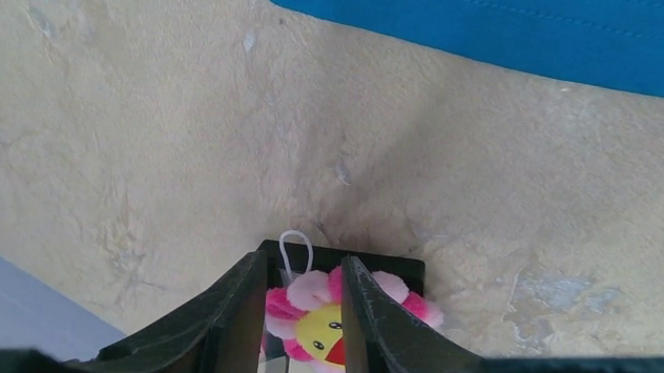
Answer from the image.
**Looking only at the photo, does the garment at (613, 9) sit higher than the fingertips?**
Yes.

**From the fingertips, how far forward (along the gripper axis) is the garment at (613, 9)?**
0.7 inches.

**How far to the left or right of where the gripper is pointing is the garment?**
Right: 2.8 inches.

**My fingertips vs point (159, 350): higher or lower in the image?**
Higher.

